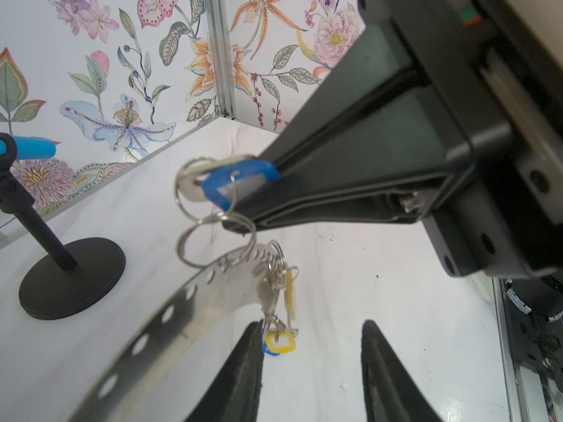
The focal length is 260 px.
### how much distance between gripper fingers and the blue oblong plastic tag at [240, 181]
5.9 cm

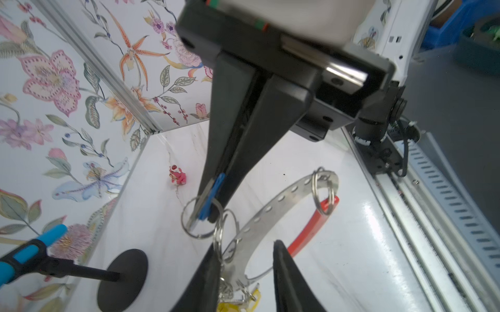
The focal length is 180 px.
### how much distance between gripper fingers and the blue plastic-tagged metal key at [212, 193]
4.0 cm

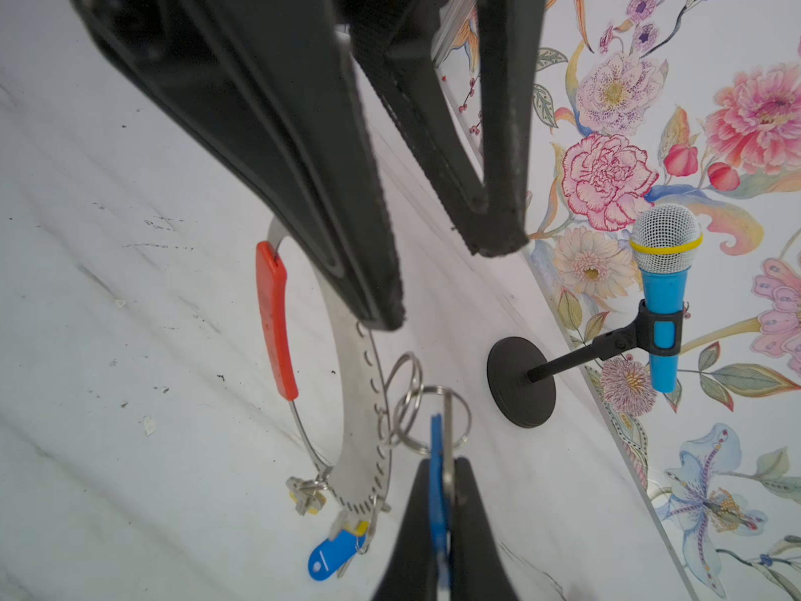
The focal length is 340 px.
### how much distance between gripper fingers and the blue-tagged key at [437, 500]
2.0 cm

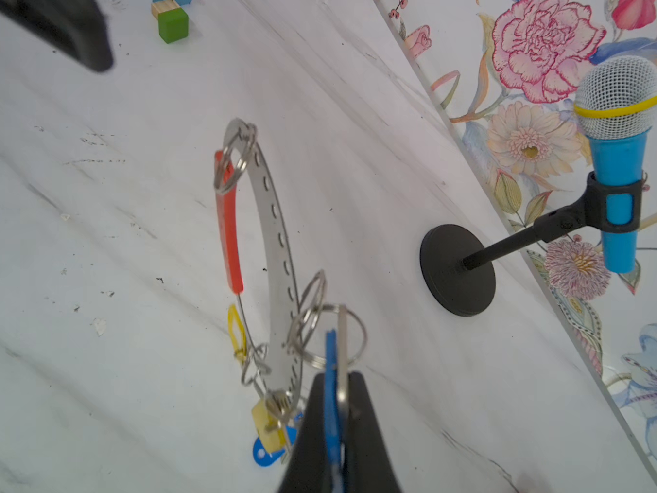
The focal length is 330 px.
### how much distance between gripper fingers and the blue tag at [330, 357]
2.4 cm

